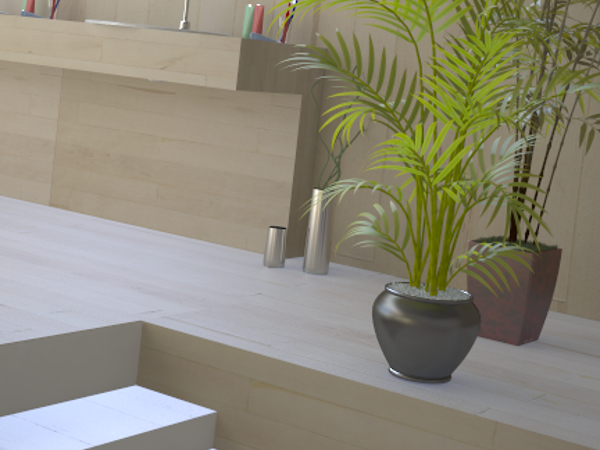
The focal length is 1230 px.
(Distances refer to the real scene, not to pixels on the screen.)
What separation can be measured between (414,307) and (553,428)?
0.41 meters

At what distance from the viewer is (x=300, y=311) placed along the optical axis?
3601mm

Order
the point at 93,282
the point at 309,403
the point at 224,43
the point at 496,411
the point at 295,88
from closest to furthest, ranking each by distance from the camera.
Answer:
the point at 496,411, the point at 309,403, the point at 93,282, the point at 224,43, the point at 295,88

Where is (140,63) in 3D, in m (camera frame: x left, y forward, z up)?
(0.56, 4.30, 0.57)

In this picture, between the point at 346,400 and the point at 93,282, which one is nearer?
the point at 346,400

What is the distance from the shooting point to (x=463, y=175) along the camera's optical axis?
304cm

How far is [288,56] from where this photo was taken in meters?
4.29

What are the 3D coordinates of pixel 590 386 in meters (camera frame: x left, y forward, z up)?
(-0.72, 3.11, -0.39)

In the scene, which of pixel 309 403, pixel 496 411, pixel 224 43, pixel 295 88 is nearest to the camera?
pixel 496 411

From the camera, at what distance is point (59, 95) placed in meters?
5.08

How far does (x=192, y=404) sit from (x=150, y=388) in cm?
15

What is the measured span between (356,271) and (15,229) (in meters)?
1.24

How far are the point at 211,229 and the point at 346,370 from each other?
5.77ft

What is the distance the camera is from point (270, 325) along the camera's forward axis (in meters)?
3.38

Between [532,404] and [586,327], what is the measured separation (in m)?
1.05

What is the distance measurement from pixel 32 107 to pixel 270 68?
1407 millimetres

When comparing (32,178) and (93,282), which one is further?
(32,178)

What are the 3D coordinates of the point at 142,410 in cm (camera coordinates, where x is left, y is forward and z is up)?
(39, 307, -45)

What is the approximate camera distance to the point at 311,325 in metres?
3.43

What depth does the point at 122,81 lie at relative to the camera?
4880 mm

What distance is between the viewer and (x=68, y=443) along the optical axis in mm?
2767

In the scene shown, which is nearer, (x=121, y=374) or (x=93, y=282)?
(x=121, y=374)

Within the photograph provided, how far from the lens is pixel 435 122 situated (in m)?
2.67
